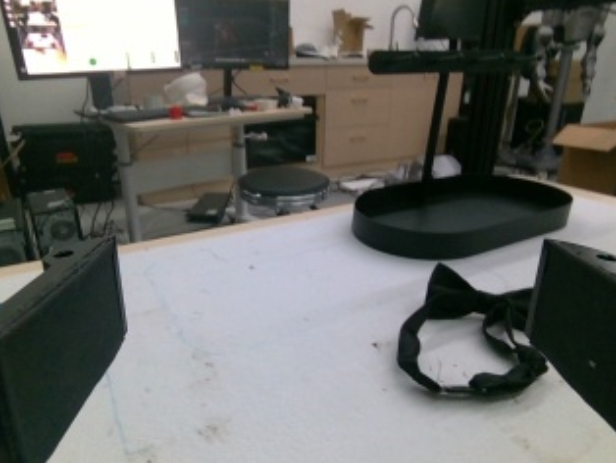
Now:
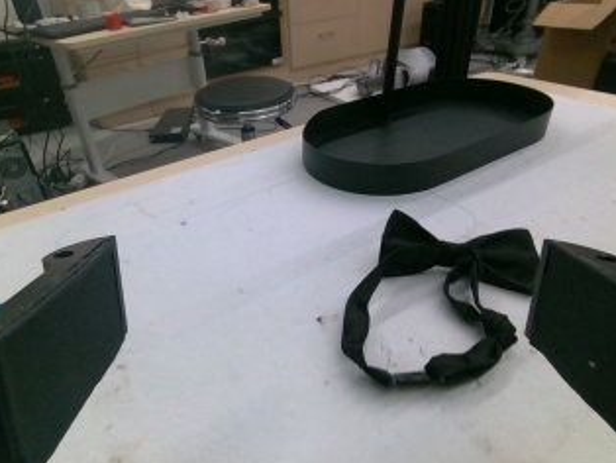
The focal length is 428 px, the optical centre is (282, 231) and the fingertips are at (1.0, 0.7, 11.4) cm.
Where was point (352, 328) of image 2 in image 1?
[406, 347]
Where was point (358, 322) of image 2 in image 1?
[411, 343]
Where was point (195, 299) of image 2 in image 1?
[267, 322]
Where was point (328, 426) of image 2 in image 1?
[388, 420]
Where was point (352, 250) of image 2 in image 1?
[399, 297]
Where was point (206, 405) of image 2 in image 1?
[284, 396]
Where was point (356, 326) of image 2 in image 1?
[409, 346]
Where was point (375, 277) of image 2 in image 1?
[422, 315]
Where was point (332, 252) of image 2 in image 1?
[382, 297]
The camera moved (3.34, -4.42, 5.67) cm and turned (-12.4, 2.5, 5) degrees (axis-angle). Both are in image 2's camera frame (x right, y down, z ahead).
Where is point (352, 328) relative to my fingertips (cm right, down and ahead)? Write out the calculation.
In image 1: (406, 347)
Lens distortion: small
Without the rotation = (406, 347) rotated by (12.4, -2.5, -5) degrees = (388, 241)
Disparity in y = 241 - 328 = -87 px
Pixels from centre = 241 - 231 = 10 px
Depth = (focal length * move down - pixels from centre * move ahead) / disparity = (428 * (-4.42) - 10 * 5.67) / (-87) = (-1891.76 - 56.7) / (-87) = -1948.46 / (-87) = 22.4 cm
Right of the camera = (x - centre x) * depth / focal length = (352 - 282) * 22.4 / 428 = 3.7 cm
Down from the camera = (y - centre y) * depth / focal length = (328 - 231) * 22.4 / 428 = 5.1 cm
From the fingertips = (right, down, depth) - fingertips = (3.7, 5.1, 22.4) - (1.0, 0.7, 11.4) = (2.7, 4.4, 11.0) cm
Is that point where the fingertips would close? no
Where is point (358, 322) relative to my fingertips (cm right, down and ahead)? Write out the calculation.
In image 1: (411, 343)
Lens distortion: small
Without the rotation = (411, 343) rotated by (12.4, -2.5, -5) degrees = (392, 237)
Disparity in y = 237 - 322 = -85 px
Pixels from centre = 237 - 231 = 6 px
Depth = (focal length * move down - pixels from centre * move ahead) / disparity = (428 * (-4.42) - 6 * 5.67) / (-85) = (-1891.76 - 34.02) / (-85) = -1925.78 / (-85) = 22.7 cm
Right of the camera = (x - centre x) * depth / focal length = (358 - 282) * 22.7 / 428 = 4.0 cm
Down from the camera = (y - centre y) * depth / focal length = (322 - 231) * 22.7 / 428 = 4.8 cm
From the fingertips = (right, down, depth) - fingertips = (4.0, 4.8, 22.7) - (1.0, 0.7, 11.4) = (3.0, 4.1, 11.3) cm
Is that point where the fingertips would close? no
